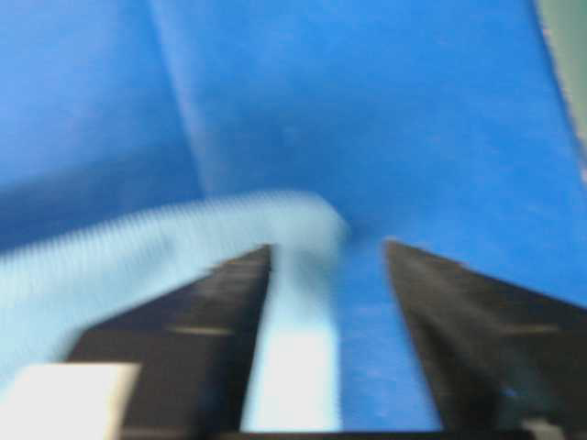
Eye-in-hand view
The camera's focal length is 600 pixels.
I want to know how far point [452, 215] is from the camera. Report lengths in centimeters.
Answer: 26.1
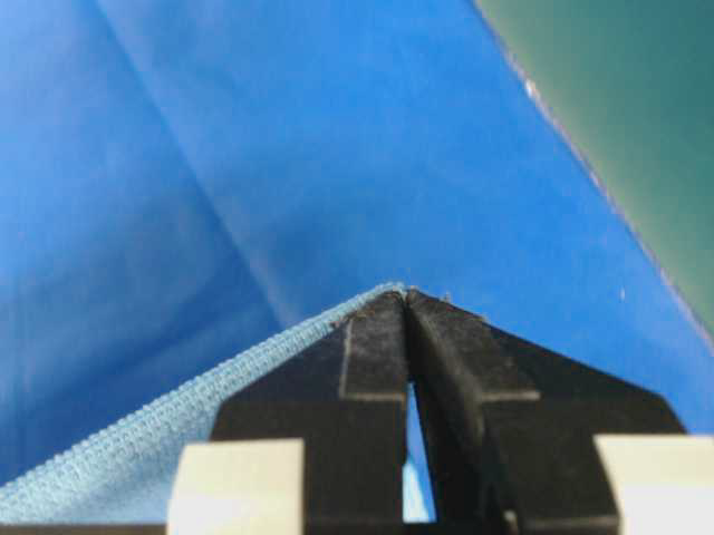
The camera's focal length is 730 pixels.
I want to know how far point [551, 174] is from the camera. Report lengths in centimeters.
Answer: 34.6
